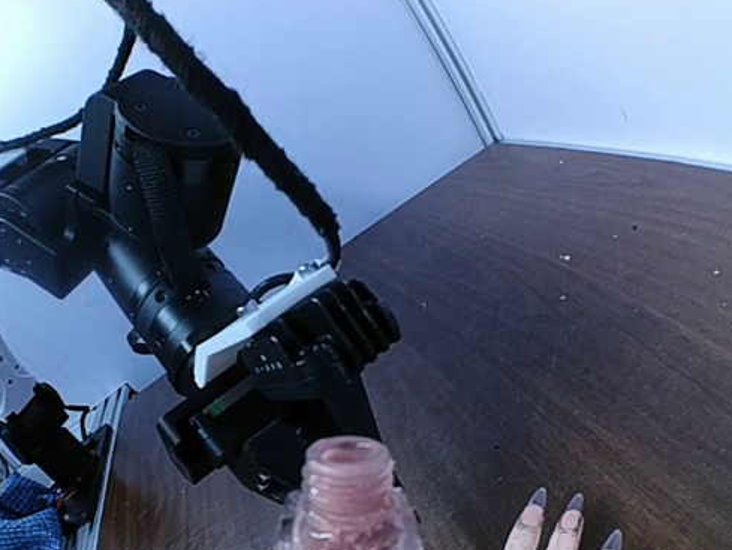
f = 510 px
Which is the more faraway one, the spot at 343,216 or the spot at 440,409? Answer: spot at 343,216
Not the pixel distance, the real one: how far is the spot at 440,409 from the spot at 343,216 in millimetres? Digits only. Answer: 471
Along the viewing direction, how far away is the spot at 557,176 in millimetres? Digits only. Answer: 561
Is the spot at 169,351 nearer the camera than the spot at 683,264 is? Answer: Yep.
